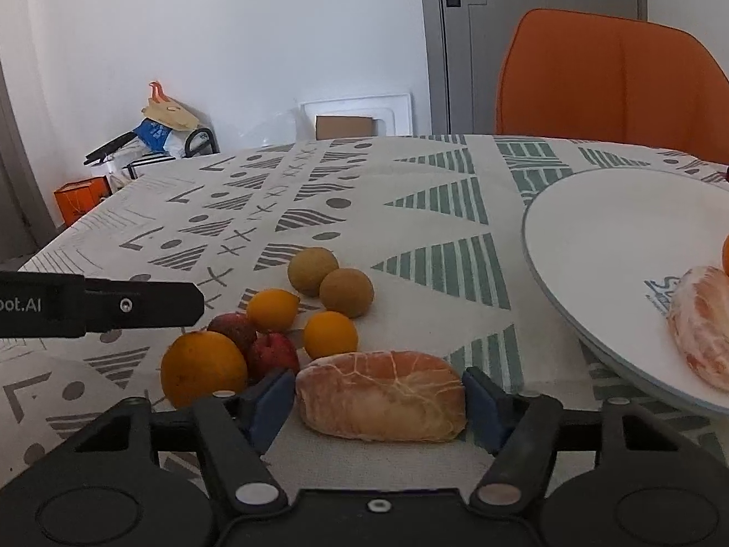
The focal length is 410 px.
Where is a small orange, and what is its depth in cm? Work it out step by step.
Pixel: (329, 334)
Edge pixels: (303, 338), (355, 328)
Span in the image = √((355 − 303)² + (338 − 328)²) = 53 px
Physical span ≈ 2.3 cm
Distance from the camera = focal length × physical span ÷ span in the image = 410 × 2.3 ÷ 53 = 17.8 cm
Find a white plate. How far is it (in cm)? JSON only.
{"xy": [609, 242], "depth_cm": 21.6}
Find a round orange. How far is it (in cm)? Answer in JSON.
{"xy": [203, 364], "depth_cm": 15.1}
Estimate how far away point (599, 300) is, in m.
0.186
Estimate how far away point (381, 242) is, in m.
0.259
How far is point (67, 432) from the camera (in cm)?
15.5
